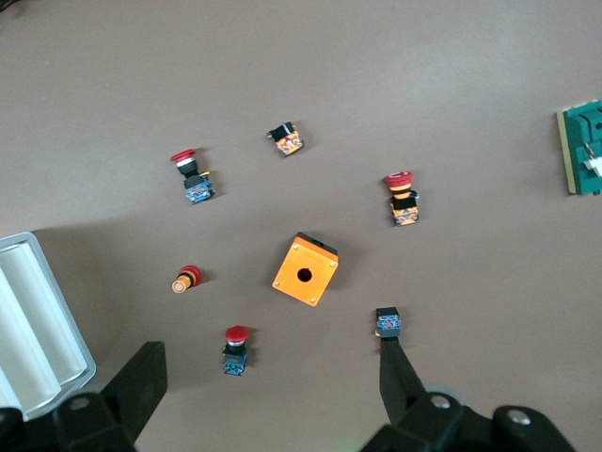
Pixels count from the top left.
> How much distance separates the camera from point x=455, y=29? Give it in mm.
490 mm
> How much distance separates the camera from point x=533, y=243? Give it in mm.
551 mm
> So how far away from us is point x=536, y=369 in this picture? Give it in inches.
23.7 in
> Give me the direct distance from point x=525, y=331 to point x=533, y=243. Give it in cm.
15.0 cm
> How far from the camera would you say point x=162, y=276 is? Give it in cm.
62.3 cm
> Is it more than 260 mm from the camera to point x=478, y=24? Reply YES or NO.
YES
